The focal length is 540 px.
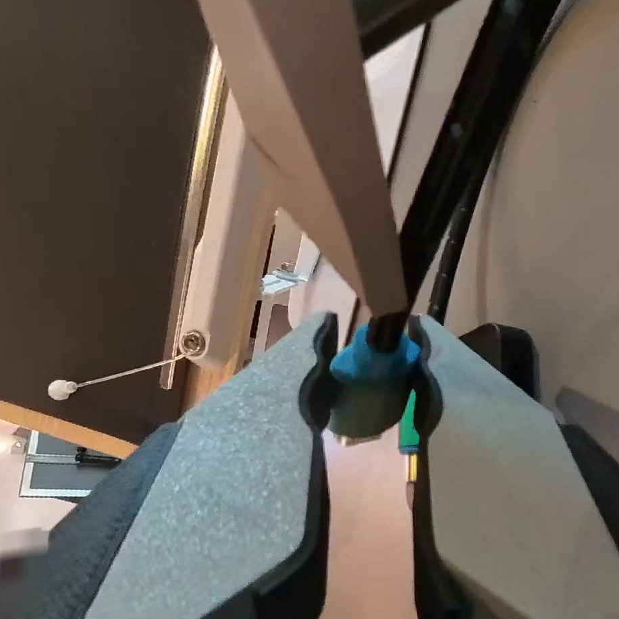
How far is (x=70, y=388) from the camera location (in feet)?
0.93

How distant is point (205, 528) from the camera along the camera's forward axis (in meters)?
0.07

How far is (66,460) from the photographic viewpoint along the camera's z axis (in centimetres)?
185.7

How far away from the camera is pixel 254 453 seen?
0.289 feet

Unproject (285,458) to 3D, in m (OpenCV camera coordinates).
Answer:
(-0.003, 0.025, 0.087)

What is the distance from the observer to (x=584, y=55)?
17.2 cm

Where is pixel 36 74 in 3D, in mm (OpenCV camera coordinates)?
(-126, -107, 289)

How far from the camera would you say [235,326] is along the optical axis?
264mm

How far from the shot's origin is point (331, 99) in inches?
2.67

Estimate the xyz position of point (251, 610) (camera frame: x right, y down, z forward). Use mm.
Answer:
(-7, 37, 64)

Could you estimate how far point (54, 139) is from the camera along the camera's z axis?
288mm

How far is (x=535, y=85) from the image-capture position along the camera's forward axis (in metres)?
0.19
